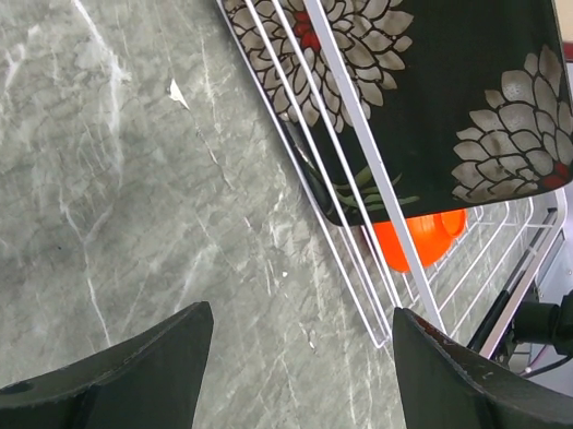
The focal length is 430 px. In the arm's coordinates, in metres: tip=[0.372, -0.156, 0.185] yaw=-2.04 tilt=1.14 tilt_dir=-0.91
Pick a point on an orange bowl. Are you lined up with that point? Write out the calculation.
Orange bowl: pixel (434, 231)
Going straight down, the gripper lands at: (130, 306)
Offset right in the picture: about 0.247 m
Offset up in the picture: about 0.069 m
Picture right, in the arm's axes = (cos(yaw), sin(yaw)) = (cos(-2.04), sin(-2.04)) = (-0.452, -0.892)
Picture up, in the arm's axes = (-sin(yaw), cos(yaw)) = (0.892, -0.452)
Move = offset right * picture right + offset up * picture up = 0.247 * (-0.452, -0.892) + 0.069 * (0.892, -0.452) = (-0.050, -0.252) m
Goal = tip + move = (0.372, -0.156) + (-0.050, -0.252) = (0.322, -0.408) m
Length of the move = sqrt((-0.050)^2 + (-0.252)^2) = 0.257 m
Lined up (within 0.02 m)? 0.257 >= 0.02, so no
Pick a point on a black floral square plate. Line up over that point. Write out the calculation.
Black floral square plate: pixel (462, 86)
Going straight down, the gripper lands at: (130, 306)
Offset right in the picture: about 0.125 m
Offset up in the picture: about 0.129 m
Picture right, in the arm's axes = (cos(yaw), sin(yaw)) = (cos(-2.04), sin(-2.04)) = (-0.452, -0.892)
Picture up, in the arm's axes = (-sin(yaw), cos(yaw)) = (0.892, -0.452)
Move = offset right * picture right + offset up * picture up = 0.125 * (-0.452, -0.892) + 0.129 * (0.892, -0.452) = (0.059, -0.170) m
Goal = tip + move = (0.372, -0.156) + (0.059, -0.170) = (0.431, -0.326) m
Length of the move = sqrt(0.059^2 + (-0.170)^2) = 0.180 m
Lined up already (within 0.02 m)? 0.180 >= 0.02, so no
